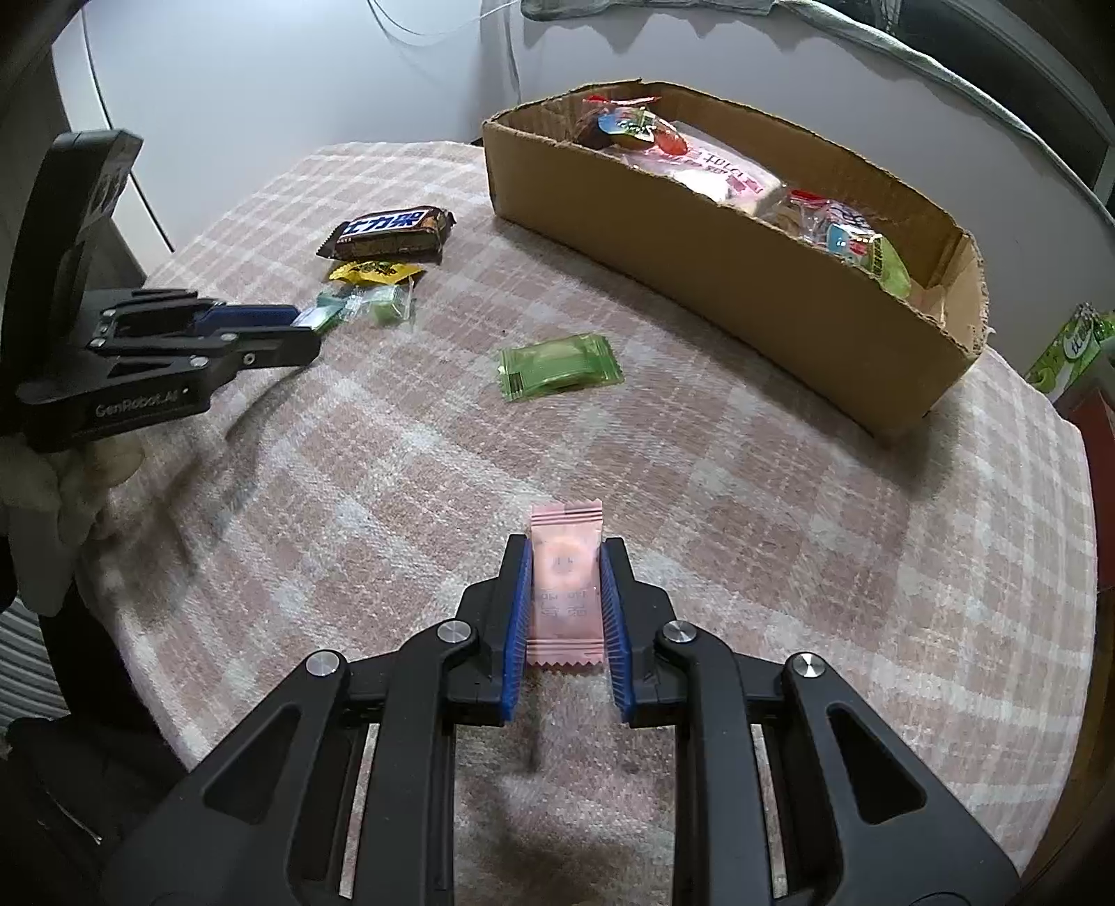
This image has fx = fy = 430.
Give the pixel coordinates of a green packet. (558, 366)
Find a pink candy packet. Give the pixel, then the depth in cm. (565, 586), 11cm
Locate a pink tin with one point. Not in the image
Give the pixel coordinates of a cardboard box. (732, 279)
